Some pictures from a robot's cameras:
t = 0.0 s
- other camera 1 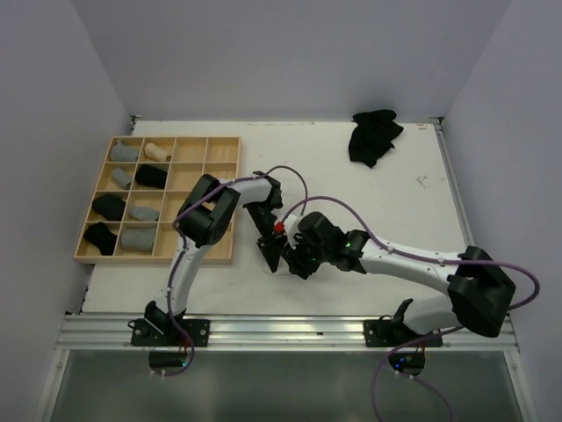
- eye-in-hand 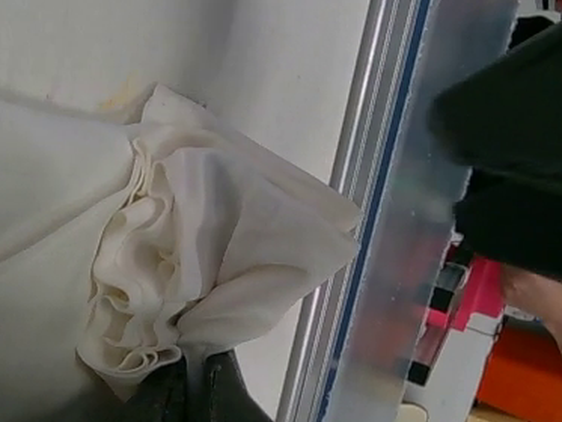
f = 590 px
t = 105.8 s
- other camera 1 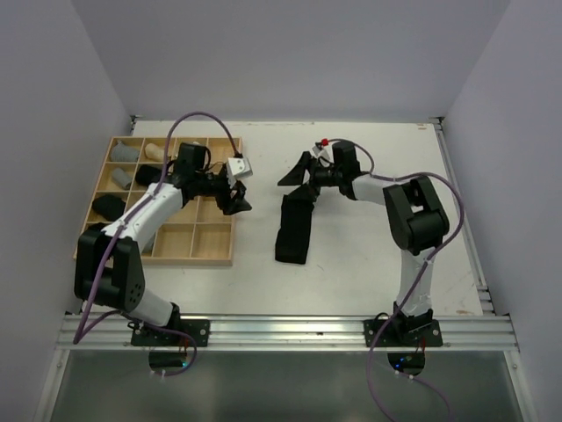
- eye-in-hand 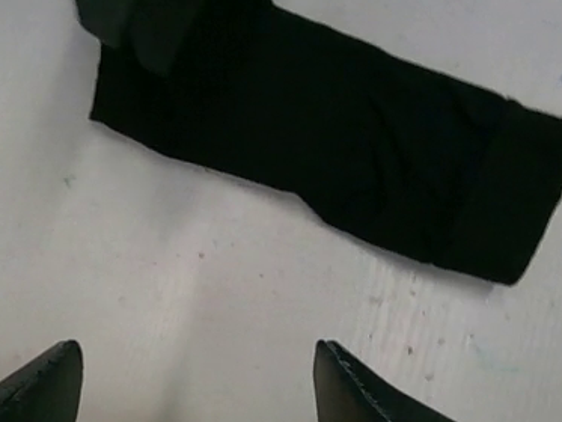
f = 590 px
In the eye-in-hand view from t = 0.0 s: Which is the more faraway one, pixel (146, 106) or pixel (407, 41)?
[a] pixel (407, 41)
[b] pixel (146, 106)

[a] pixel (407, 41)

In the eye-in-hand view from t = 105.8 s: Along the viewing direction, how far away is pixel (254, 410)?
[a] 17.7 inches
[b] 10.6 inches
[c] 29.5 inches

[b] 10.6 inches

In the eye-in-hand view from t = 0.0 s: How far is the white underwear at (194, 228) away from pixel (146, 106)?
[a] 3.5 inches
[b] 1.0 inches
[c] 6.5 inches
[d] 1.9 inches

[b] 1.0 inches

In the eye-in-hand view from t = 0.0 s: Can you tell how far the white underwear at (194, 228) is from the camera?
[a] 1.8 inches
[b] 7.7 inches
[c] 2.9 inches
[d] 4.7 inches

[d] 4.7 inches

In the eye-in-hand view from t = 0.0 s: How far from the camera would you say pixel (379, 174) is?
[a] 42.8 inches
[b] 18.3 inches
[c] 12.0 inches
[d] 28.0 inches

[c] 12.0 inches

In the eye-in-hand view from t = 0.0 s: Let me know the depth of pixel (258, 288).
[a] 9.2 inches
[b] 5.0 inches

[b] 5.0 inches

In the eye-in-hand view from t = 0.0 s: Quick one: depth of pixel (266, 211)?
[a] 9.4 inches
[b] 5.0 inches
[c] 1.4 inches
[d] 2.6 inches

[b] 5.0 inches

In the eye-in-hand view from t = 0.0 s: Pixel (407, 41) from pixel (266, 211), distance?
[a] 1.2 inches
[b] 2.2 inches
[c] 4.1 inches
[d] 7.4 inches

[d] 7.4 inches

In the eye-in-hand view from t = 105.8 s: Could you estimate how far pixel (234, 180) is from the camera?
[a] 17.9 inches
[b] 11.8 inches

[b] 11.8 inches

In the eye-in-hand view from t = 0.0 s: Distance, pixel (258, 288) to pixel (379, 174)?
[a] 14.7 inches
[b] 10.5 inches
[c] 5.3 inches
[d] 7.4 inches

[d] 7.4 inches

